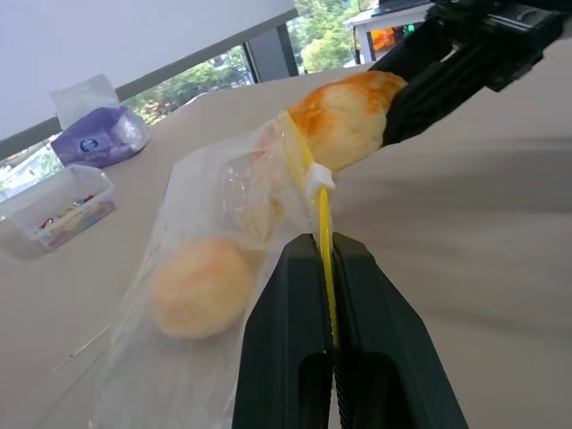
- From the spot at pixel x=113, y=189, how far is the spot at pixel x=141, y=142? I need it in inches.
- My estimate is 7.0 in.
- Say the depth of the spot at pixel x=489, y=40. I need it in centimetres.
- Somewhere near 15.4 cm.
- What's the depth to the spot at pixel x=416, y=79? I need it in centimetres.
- 16.7 cm, roughly.
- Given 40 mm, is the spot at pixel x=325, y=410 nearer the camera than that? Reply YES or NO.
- NO
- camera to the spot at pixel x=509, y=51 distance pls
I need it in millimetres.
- 153 mm.
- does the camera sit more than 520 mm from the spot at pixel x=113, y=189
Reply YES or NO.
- NO
